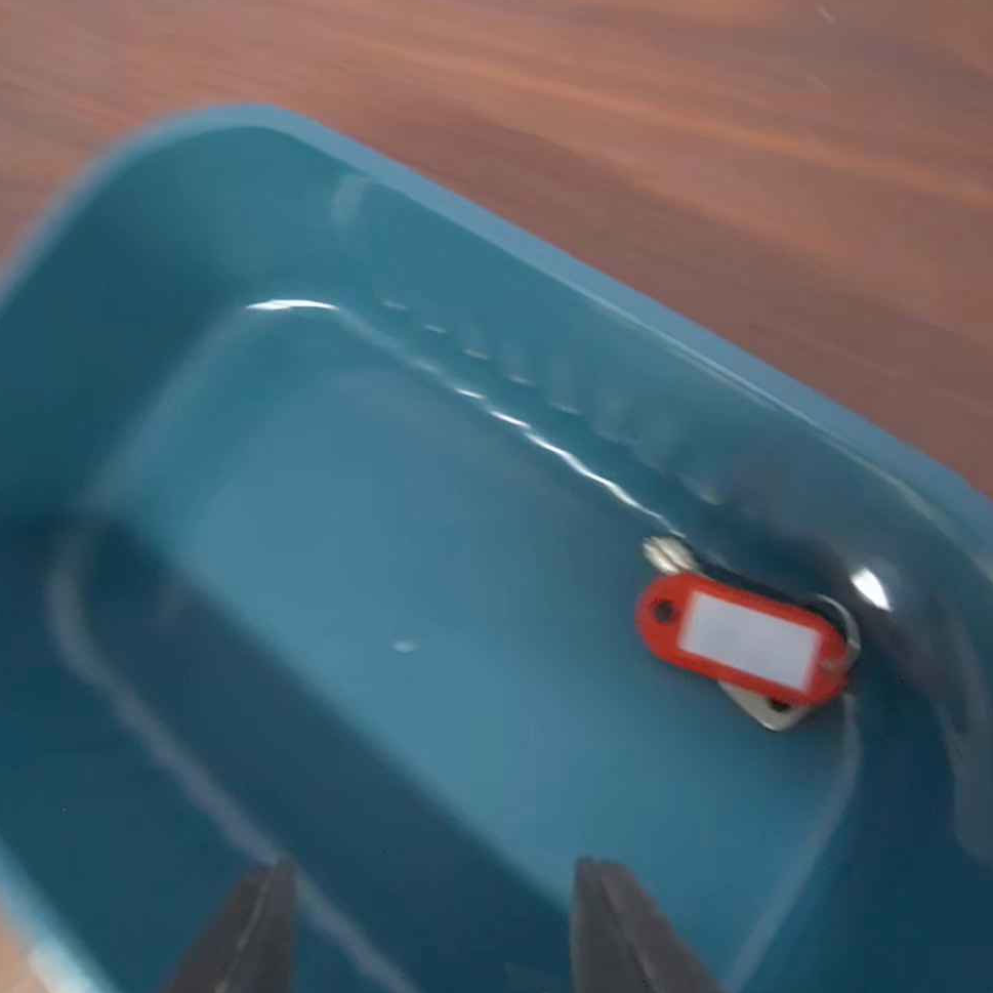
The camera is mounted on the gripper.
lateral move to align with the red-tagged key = 77 millimetres to the right
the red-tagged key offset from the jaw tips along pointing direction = 76 millimetres
